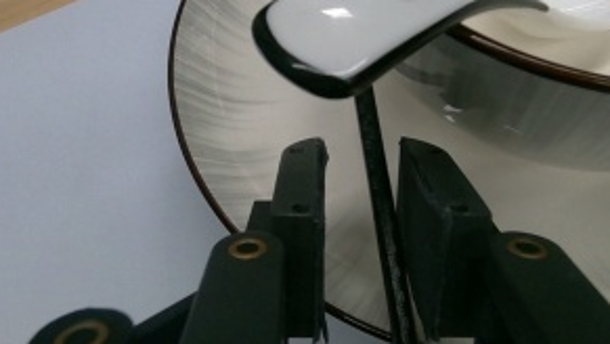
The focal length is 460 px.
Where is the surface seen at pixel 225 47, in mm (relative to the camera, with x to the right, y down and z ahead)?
(-26, -40, 145)

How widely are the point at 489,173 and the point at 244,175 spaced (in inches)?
2.73

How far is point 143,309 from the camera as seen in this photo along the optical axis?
5.27 inches

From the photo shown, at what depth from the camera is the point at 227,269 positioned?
6.3cm

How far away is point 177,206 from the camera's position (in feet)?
0.48

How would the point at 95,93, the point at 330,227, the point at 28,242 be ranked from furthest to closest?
the point at 95,93, the point at 28,242, the point at 330,227

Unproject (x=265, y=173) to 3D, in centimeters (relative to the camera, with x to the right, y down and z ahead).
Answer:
(-1.1, 0.0, 13.1)

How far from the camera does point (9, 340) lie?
0.446ft

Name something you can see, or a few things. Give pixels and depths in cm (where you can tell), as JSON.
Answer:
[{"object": "thin black chopstick", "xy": [378, 215]}, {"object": "ribbed plate", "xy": [229, 99], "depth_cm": 14.0}, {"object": "white spoon", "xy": [374, 15], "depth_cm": 5.8}]

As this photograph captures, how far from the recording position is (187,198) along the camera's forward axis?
14.7 cm

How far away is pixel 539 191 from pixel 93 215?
0.14 metres

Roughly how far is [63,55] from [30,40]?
20 mm

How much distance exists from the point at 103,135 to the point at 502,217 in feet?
0.44

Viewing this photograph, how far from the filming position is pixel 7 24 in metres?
0.22

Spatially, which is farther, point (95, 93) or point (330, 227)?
point (95, 93)

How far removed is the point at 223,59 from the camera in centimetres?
14.4

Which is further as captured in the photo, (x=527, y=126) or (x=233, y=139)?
(x=233, y=139)

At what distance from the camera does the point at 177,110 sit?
4.78 inches
